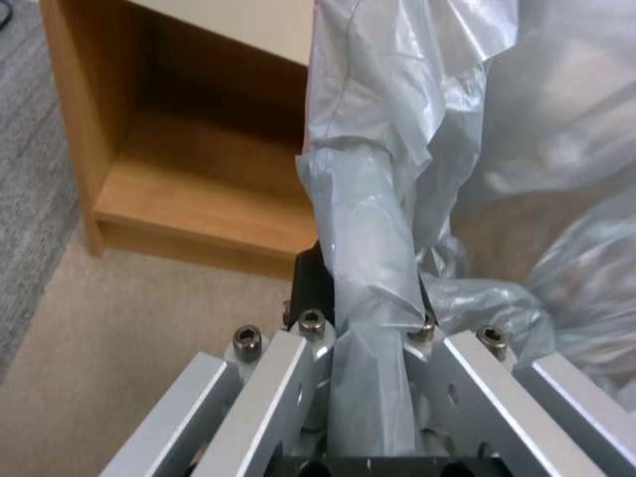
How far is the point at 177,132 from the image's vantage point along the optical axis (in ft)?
1.71

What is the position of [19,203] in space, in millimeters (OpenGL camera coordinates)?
(-414, 37, -445)

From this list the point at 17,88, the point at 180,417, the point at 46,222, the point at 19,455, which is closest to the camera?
the point at 180,417

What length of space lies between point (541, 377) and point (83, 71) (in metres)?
0.41

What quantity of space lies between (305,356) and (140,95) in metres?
0.56

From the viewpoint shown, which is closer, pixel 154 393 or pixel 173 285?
pixel 154 393

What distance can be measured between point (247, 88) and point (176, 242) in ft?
0.98

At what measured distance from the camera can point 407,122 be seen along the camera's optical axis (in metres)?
0.11

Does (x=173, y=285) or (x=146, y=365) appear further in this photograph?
(x=173, y=285)

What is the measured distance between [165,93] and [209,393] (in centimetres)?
58.5

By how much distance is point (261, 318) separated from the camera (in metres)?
0.48

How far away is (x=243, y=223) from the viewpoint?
47.0 cm

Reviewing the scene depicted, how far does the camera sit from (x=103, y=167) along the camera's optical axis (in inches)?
16.27

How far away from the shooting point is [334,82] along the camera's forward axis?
0.373 feet

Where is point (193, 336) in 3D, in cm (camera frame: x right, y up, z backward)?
(-16.5, -9.8, -43.0)

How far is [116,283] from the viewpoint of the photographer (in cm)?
43.1

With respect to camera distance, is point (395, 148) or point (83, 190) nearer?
point (395, 148)

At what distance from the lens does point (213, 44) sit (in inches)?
23.33

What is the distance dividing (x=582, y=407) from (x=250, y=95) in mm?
653

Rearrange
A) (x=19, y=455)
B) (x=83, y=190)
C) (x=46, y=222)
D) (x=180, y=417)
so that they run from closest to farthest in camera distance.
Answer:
(x=180, y=417) < (x=19, y=455) < (x=83, y=190) < (x=46, y=222)

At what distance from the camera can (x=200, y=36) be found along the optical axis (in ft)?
1.91

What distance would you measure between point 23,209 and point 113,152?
0.454 ft

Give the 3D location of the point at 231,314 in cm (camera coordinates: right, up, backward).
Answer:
(-12.4, -8.2, -46.4)
